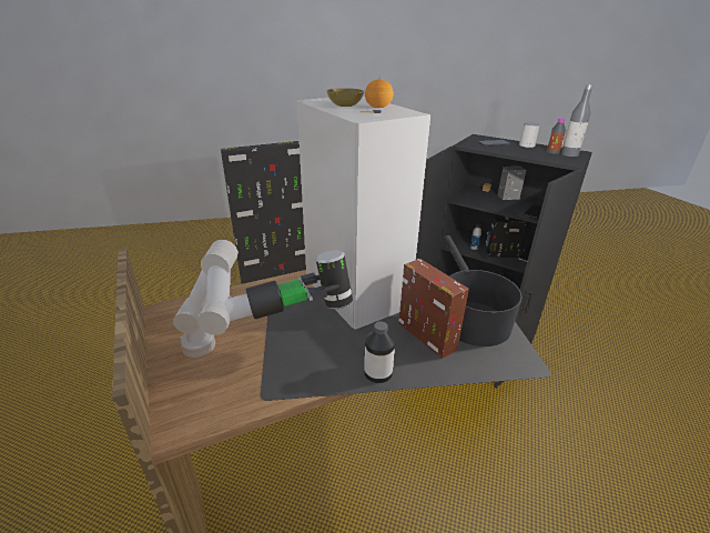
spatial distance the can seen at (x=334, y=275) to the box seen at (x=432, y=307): 26.9 centimetres
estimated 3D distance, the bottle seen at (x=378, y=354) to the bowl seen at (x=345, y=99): 60.1 centimetres
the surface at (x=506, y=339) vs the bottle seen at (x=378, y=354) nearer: the bottle seen at (x=378, y=354)
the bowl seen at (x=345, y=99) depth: 98.3 centimetres
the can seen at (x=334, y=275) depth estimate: 91.3 centimetres
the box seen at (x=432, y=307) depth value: 101.9 centimetres
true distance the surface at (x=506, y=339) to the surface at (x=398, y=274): 33.3 centimetres
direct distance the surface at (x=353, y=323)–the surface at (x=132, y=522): 126.2 centimetres
